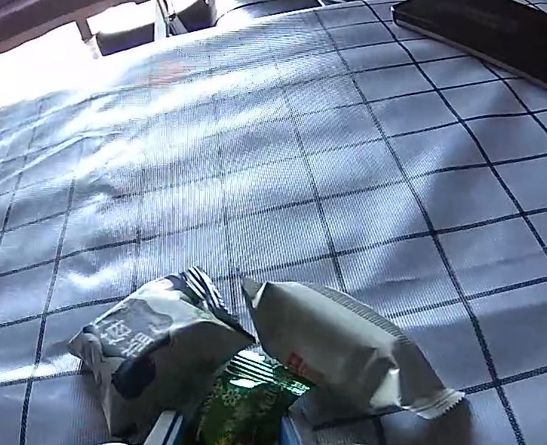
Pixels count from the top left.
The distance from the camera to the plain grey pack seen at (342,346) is 14.8 cm.
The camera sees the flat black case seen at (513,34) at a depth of 29.4 cm.
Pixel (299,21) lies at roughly 37.0 cm from the camera.
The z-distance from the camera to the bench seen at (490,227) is 19.9 cm.
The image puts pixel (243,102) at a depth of 30.1 cm.
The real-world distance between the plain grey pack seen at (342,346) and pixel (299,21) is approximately 28.2 cm.
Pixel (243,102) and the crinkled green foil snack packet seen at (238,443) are 21.4 cm apart.
